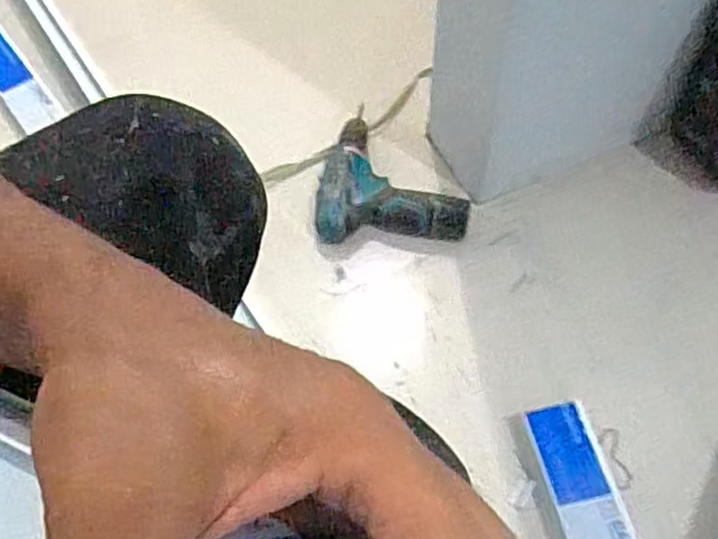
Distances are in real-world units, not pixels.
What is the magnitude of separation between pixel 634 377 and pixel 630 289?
0.364ft

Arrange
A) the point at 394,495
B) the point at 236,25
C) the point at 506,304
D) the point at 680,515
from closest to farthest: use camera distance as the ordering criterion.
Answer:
1. the point at 394,495
2. the point at 680,515
3. the point at 506,304
4. the point at 236,25

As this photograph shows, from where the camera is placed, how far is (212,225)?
37.3cm

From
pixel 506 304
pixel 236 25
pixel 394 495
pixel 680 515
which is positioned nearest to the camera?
pixel 394 495

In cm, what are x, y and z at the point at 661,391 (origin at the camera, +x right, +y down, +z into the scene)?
(31.6, 12.7, 70.3)

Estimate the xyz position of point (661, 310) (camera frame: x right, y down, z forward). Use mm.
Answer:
(335, 46, 746)

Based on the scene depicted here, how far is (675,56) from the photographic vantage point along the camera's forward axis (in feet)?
2.546

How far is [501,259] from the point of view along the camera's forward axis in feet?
2.638

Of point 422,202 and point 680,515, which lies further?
point 422,202

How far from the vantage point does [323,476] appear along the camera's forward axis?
161mm

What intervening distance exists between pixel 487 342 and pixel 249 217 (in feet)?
1.455

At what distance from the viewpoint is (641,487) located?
25.89 inches

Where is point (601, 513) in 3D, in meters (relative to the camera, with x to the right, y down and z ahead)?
(0.217, 0.218, 0.603)

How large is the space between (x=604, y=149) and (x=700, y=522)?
0.438m

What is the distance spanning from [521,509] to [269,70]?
2.448 ft

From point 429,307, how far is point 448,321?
0.028 metres

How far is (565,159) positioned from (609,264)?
14.7 cm

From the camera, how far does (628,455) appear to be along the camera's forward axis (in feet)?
2.212

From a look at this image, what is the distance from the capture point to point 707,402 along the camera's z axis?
69.9 centimetres

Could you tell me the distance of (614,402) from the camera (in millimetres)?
698

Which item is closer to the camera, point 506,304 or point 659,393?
point 659,393

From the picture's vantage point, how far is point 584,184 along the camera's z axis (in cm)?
83.0

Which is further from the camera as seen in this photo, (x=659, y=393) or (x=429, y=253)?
(x=429, y=253)
